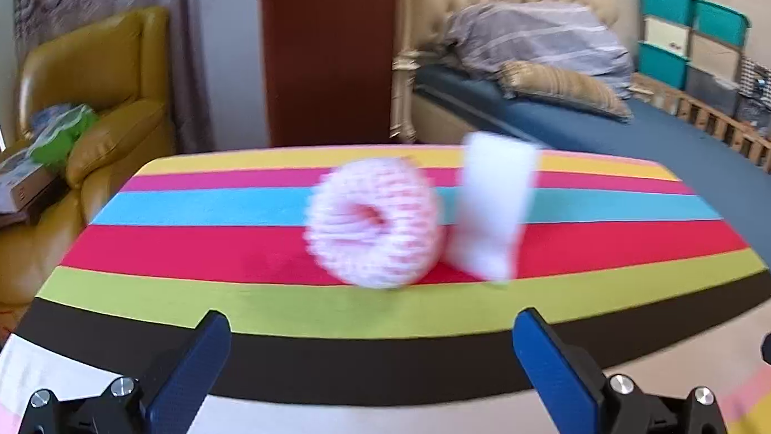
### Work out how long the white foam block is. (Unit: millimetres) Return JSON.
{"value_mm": 102}

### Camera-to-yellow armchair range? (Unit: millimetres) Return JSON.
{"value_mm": 1019}

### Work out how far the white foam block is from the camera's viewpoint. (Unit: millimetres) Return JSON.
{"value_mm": 232}

